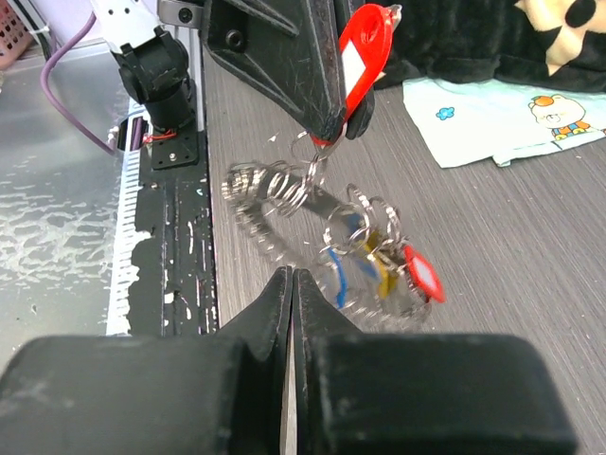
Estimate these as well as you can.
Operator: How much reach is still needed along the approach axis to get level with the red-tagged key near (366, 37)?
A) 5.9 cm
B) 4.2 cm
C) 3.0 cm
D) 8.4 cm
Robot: C) 3.0 cm
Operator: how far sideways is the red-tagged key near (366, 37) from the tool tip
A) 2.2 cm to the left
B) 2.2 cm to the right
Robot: B) 2.2 cm to the right
